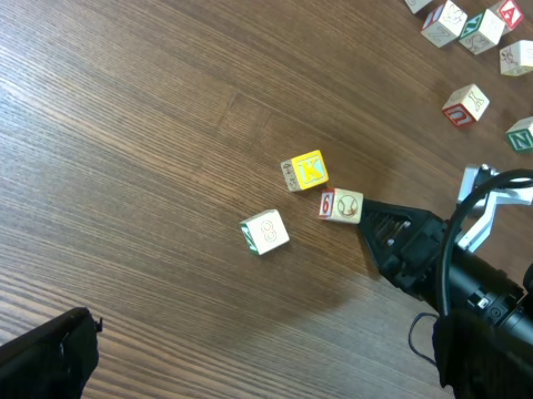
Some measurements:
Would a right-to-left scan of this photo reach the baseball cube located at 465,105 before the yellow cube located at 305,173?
Yes.

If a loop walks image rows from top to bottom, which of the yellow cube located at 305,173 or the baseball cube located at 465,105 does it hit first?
The baseball cube.

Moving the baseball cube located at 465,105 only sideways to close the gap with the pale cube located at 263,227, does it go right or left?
Left.

